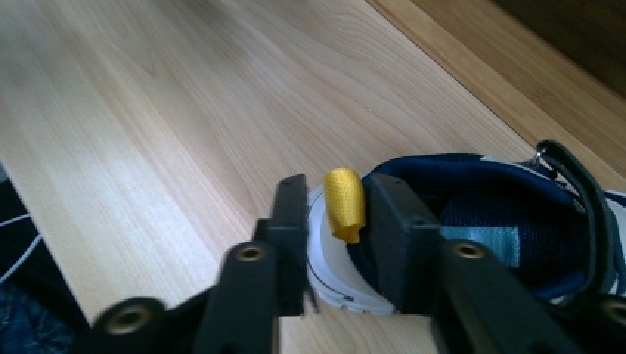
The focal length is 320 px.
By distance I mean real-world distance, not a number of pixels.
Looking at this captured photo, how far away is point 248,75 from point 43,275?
0.251 metres

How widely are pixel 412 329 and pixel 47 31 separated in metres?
0.368

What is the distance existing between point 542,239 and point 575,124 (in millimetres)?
140

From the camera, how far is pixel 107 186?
227 mm

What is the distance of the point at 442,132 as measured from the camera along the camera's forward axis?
9.31 inches

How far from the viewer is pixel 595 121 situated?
232mm

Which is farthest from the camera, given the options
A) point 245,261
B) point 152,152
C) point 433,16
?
point 433,16

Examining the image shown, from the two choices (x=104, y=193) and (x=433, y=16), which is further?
(x=433, y=16)

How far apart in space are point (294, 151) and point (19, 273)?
26.8cm

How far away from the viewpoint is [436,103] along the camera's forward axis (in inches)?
9.62

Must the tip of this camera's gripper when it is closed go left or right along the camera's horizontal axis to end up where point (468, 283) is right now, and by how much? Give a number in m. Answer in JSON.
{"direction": "right", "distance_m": 0.020}

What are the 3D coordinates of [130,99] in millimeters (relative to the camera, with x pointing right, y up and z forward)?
(-142, 60, 249)

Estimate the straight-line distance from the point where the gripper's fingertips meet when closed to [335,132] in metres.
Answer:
0.132

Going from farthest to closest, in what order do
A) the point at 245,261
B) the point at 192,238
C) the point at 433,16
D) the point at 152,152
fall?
the point at 433,16, the point at 152,152, the point at 192,238, the point at 245,261

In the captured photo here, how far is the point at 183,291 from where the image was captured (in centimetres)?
20.4

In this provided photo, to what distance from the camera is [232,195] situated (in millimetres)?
224

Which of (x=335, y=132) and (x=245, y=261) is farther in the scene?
(x=335, y=132)

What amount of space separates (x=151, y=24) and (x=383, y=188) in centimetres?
27.7

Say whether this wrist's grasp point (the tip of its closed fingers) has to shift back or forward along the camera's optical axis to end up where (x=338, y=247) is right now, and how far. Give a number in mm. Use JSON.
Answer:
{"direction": "forward", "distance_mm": 44}

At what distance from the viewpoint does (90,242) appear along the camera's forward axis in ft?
0.704

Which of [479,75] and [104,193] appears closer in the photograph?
[104,193]

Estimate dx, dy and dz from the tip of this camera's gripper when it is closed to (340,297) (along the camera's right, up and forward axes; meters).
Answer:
(0.007, -0.061, 0.068)

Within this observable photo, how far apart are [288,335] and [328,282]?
51 millimetres

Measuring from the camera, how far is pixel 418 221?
7.2 cm

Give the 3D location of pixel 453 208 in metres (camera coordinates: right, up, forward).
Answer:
(0.070, -0.016, 0.158)

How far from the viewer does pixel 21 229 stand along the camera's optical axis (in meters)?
0.299

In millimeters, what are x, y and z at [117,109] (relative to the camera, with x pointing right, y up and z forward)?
(-151, 52, 247)
